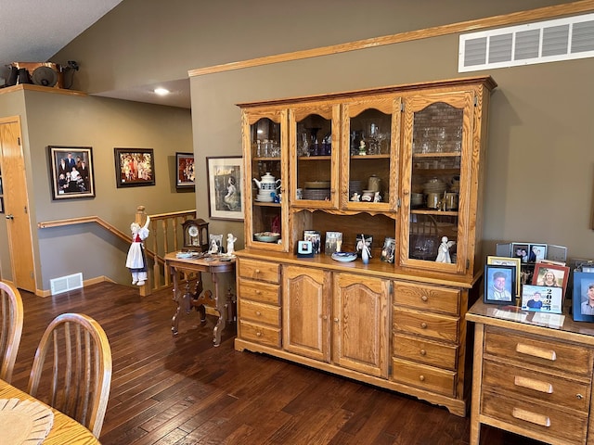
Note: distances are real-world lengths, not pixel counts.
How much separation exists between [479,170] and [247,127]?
70.1 inches

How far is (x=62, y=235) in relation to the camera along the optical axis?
528cm

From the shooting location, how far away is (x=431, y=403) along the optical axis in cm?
264

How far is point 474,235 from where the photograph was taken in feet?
8.18

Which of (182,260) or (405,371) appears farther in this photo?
(182,260)

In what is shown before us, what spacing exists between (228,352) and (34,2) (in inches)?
168

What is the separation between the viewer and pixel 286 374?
308 cm

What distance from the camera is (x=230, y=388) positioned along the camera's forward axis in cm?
288

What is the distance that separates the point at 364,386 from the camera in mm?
2891

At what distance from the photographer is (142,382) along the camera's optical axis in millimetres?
2992

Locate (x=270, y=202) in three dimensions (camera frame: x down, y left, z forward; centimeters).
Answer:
(-16, 22, 335)

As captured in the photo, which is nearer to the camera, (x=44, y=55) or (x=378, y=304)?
(x=378, y=304)

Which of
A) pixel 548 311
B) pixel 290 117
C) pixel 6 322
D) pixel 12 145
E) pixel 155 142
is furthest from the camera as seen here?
pixel 155 142

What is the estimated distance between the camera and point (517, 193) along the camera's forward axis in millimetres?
2693

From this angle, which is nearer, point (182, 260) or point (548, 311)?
point (548, 311)

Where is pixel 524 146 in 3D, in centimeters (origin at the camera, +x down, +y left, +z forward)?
(-49, -147, 264)

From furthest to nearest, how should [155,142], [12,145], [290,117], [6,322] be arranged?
[155,142], [12,145], [290,117], [6,322]

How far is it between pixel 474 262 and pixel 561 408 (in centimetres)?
89

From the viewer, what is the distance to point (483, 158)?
102 inches

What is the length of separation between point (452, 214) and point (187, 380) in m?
2.20

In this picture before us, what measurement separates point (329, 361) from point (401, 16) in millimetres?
2580

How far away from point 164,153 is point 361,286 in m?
4.60

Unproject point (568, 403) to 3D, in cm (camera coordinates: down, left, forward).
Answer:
(87, -130, 196)
